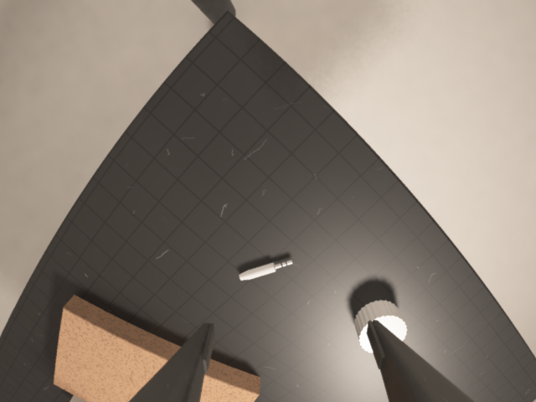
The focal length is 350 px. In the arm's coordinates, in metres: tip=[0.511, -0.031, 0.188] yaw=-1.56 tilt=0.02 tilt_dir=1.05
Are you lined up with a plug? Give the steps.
Plug: at (263, 270)
Where the gripper would land: (287, 249)
Gap right in the image: about -0.018 m
Gap up in the image: about -0.013 m
Image right, in the arm's axes = (cos(yaw), sin(yaw)) = (cos(-1.56), sin(-1.56)) = (0.011, -1.000)
Image up, in the arm's axes = (-sin(yaw), cos(yaw)) = (1.000, 0.011)
Move = gap right * image right + gap up * image up = -0.018 * (0.011, -1.000) + (-0.013) * (1.000, 0.011) = (-0.013, 0.018) m
Goal = tip + move = (0.511, -0.031) + (-0.013, 0.018) = (0.498, -0.013) m
Distance to move = sqrt((-0.013)^2 + 0.018^2) = 0.022 m
Lined up (within 0.02 m)? 0.022 >= 0.02, so no
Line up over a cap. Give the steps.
Cap: at (382, 314)
Where the gripper would land: (287, 249)
Gap right in the image: about 0.072 m
Gap up in the image: about -0.047 m
Image right, in the arm's axes = (cos(yaw), sin(yaw)) = (cos(-1.56), sin(-1.56)) = (0.011, -1.000)
Image up, in the arm's axes = (-sin(yaw), cos(yaw)) = (1.000, 0.011)
Move = gap right * image right + gap up * image up = 0.072 * (0.011, -1.000) + (-0.047) * (1.000, 0.011) = (-0.046, -0.073) m
Goal = tip + move = (0.511, -0.031) + (-0.046, -0.073) = (0.465, -0.104) m
Distance to move = sqrt((-0.046)^2 + (-0.073)^2) = 0.086 m
Already lined up (within 0.02 m)? 0.086 >= 0.02, so no
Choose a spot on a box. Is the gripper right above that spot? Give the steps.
Box: at (127, 359)
Where the gripper would land: (287, 249)
Gap right in the image: about -0.136 m
Gap up in the image: about -0.099 m
Image right, in the arm's axes = (cos(yaw), sin(yaw)) = (cos(-1.56), sin(-1.56)) = (0.011, -1.000)
Image up, in the arm's axes = (-sin(yaw), cos(yaw)) = (1.000, 0.011)
Move = gap right * image right + gap up * image up = -0.136 * (0.011, -1.000) + (-0.099) * (1.000, 0.011) = (-0.100, 0.135) m
Goal = tip + move = (0.511, -0.031) + (-0.100, 0.135) = (0.411, 0.104) m
Distance to move = sqrt((-0.100)^2 + 0.135^2) = 0.168 m
Lined up (within 0.02 m)? 0.168 >= 0.02, so no
